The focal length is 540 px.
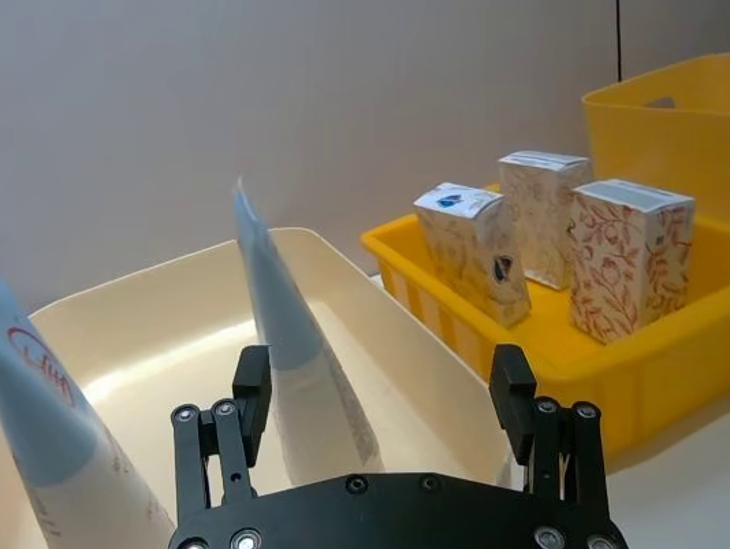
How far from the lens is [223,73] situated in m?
0.420

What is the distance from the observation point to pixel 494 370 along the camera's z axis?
177 mm

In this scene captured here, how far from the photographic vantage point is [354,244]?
518mm

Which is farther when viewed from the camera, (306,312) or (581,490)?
(306,312)

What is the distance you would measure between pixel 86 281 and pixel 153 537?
10.72 inches

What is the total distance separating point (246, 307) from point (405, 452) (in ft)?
0.732

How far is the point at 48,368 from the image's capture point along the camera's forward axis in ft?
0.677

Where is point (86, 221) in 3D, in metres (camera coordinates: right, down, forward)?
(-0.219, -0.042, 0.420)

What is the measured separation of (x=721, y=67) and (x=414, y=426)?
50.5 cm

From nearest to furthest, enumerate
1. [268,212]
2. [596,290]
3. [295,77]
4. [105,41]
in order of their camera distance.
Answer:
[596,290] → [105,41] → [295,77] → [268,212]

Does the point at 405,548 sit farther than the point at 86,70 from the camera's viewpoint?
No

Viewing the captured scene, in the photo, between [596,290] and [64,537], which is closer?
[64,537]

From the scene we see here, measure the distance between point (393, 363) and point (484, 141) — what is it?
283 millimetres

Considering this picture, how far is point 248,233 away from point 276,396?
0.074 m

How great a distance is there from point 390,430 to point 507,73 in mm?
365

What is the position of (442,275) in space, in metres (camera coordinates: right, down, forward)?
(0.058, 0.001, 0.407)

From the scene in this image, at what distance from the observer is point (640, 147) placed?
0.452 meters

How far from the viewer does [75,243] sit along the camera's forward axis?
423 mm

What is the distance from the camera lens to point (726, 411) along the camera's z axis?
29.2 cm

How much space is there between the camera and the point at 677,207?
29.6cm

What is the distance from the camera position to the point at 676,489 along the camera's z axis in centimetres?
25.9

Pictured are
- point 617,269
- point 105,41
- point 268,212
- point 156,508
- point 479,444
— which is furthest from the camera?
point 268,212

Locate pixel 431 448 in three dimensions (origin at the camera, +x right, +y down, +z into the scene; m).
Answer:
(0.038, 0.099, 0.310)
